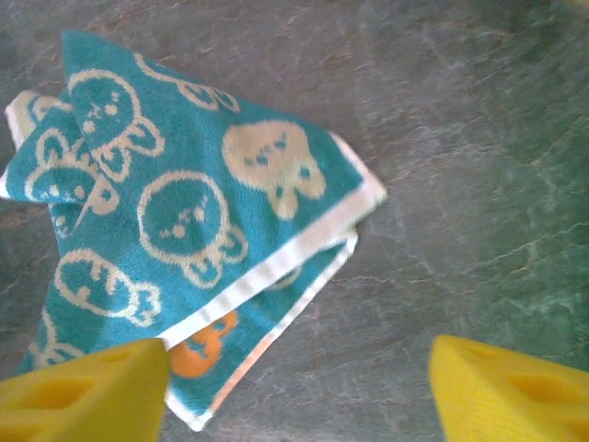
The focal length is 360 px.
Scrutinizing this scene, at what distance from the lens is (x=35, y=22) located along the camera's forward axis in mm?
281

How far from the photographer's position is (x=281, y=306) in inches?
8.53

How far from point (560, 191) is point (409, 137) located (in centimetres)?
8.2

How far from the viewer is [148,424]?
0.08 meters

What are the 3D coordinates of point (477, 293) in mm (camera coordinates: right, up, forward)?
(97, -41, 194)

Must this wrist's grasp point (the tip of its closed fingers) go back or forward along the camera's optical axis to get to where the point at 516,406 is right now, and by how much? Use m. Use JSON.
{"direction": "back", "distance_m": 0.034}

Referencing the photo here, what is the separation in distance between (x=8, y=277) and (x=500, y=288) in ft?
1.13

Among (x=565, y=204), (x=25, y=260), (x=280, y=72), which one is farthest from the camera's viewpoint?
(x=25, y=260)

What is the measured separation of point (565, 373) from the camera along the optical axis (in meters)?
0.07

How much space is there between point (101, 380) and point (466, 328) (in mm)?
183

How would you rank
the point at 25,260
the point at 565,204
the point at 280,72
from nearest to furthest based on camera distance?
the point at 565,204, the point at 280,72, the point at 25,260

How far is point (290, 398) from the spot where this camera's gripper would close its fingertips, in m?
0.14

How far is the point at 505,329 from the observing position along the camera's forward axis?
19.0cm

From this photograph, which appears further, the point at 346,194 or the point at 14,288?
the point at 14,288

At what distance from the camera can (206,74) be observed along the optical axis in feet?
0.79

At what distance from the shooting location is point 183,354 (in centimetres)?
22.3

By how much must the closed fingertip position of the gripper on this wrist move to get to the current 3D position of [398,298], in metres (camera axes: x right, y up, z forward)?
(0.056, -0.011, 0.111)

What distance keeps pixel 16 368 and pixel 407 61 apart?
0.35 metres

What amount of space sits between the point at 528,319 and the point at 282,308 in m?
0.13

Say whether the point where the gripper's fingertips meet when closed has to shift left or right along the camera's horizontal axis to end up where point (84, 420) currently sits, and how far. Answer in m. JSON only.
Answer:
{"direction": "left", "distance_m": 0.036}

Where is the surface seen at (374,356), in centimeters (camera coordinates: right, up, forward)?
(4.4, -8.0, 20.6)

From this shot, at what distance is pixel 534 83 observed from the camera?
0.19 m

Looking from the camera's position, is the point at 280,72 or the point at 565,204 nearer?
the point at 565,204

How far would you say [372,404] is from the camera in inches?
8.08

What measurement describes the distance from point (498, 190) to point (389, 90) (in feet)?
0.27

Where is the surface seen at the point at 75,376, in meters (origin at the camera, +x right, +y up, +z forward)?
(-0.045, -0.032, 0.071)

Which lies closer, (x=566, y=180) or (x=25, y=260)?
(x=566, y=180)
